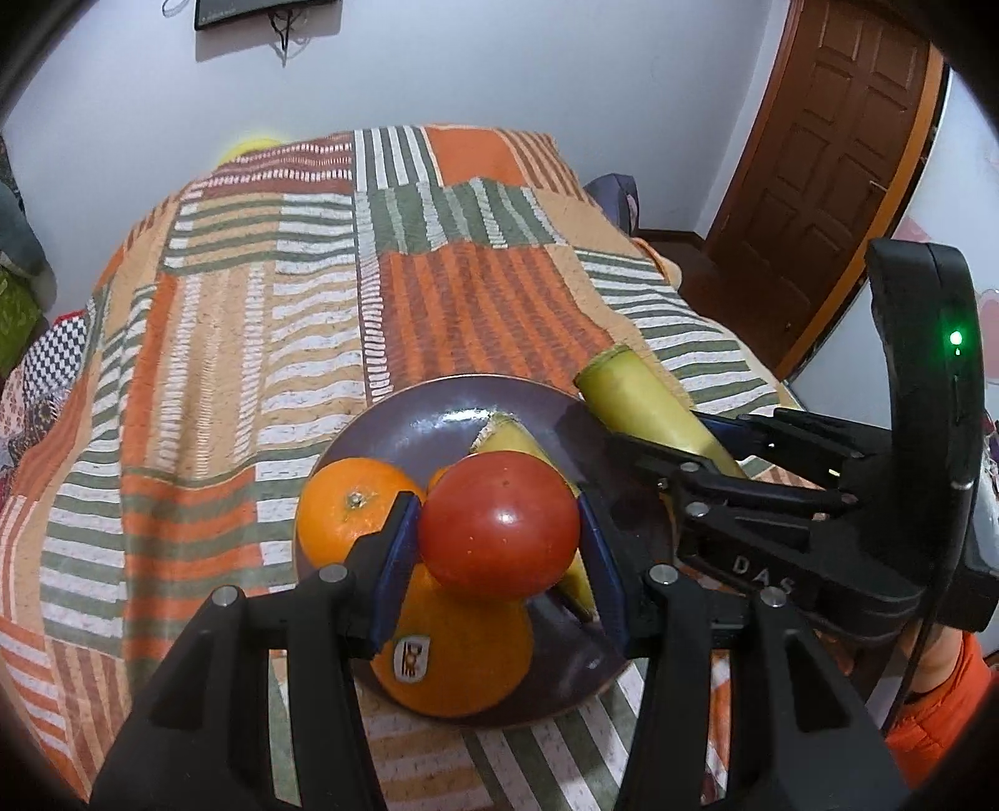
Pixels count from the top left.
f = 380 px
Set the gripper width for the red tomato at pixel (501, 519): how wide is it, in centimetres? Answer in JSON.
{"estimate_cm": 4.6}
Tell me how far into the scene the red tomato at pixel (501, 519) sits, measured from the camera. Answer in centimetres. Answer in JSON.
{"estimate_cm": 9.7}
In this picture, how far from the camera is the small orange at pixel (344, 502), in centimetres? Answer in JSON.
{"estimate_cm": 14.8}
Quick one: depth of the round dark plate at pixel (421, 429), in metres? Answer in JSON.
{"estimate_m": 0.218}
